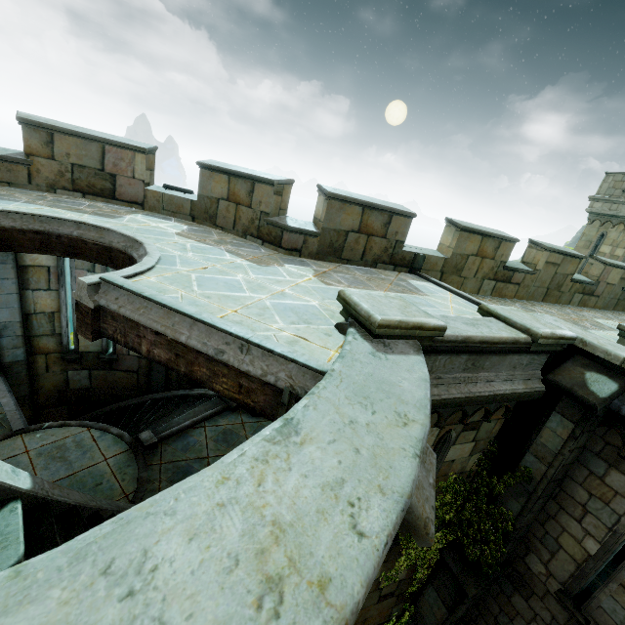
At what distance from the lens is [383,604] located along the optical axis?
7.00 meters

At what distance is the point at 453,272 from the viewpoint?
8.77 metres

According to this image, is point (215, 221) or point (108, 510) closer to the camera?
point (108, 510)

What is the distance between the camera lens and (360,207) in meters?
6.89

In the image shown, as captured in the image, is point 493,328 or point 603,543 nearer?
point 493,328

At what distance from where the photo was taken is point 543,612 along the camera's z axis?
565 cm

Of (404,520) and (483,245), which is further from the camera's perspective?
(483,245)

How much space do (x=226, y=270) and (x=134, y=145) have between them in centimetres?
494

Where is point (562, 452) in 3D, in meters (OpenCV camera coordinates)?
(4.09, 2.30, 5.12)

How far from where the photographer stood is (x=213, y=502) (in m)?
1.32

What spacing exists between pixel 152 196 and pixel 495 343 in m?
8.06

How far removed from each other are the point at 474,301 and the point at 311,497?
20.5 feet

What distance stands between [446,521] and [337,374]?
5653 millimetres

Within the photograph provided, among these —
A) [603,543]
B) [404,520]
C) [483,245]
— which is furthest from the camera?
[483,245]

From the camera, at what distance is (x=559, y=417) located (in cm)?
522

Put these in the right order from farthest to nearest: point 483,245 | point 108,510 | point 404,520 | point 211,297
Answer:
1. point 483,245
2. point 108,510
3. point 211,297
4. point 404,520

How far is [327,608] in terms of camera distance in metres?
1.07

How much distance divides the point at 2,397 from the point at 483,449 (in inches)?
410

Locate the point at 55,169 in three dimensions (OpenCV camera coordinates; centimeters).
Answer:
(-580, -322, 704)

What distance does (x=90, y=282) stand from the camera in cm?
319

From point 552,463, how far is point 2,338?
12026 millimetres

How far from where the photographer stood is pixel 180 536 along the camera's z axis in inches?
46.1

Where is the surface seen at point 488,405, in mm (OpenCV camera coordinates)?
(3047, 1612, 5402)
